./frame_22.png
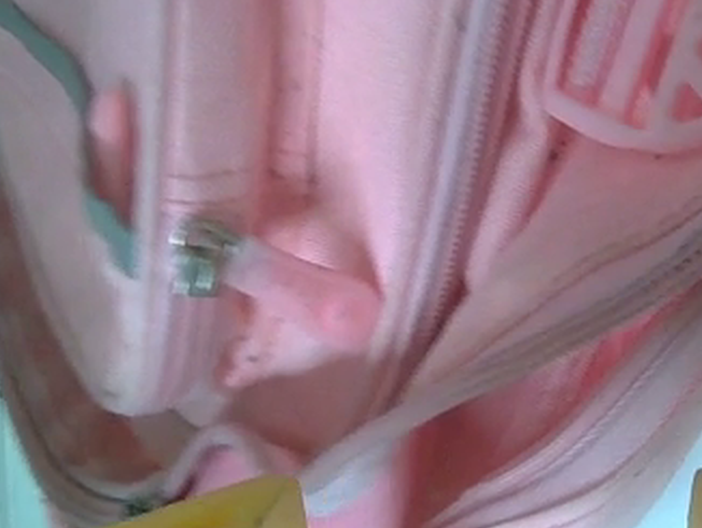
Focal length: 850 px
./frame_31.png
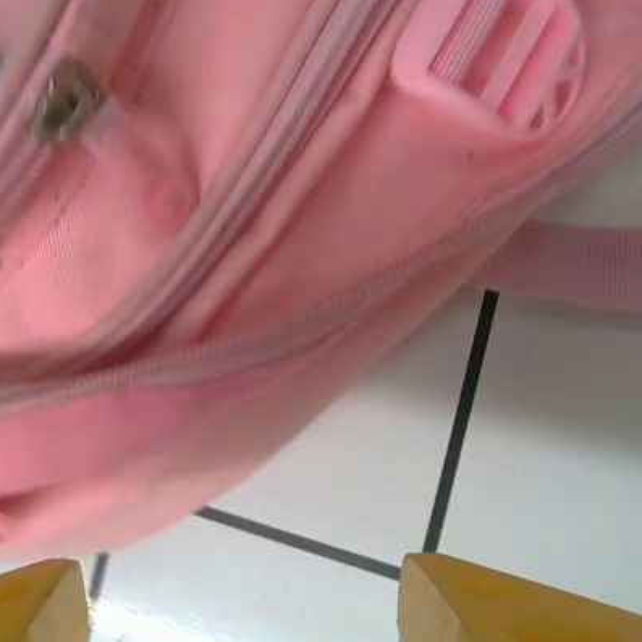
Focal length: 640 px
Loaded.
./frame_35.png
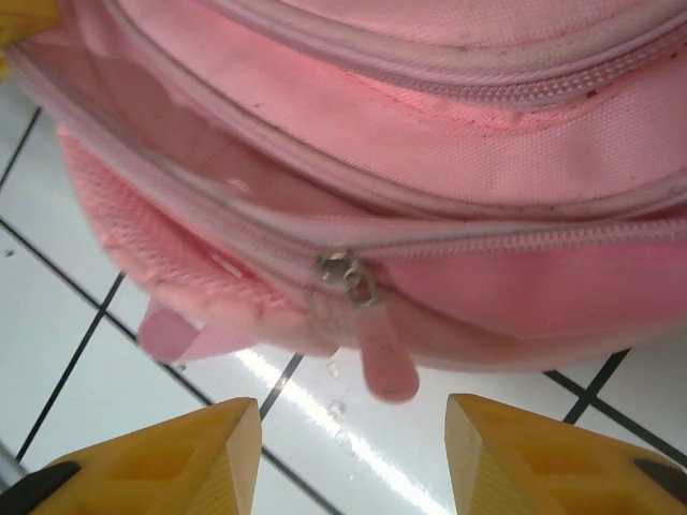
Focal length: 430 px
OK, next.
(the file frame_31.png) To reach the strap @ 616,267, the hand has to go right.
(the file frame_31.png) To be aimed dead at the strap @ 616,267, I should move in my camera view up.
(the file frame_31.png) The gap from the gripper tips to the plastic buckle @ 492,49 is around 12 cm.
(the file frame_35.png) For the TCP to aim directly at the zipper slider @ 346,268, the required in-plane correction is 0 cm to the left and 3 cm up.
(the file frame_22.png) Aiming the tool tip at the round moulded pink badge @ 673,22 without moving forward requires 3 cm to the right and 4 cm up.
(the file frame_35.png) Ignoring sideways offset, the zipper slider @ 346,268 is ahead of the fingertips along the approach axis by 2 cm.
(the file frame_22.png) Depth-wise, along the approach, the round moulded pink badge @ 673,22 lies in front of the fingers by 5 cm.
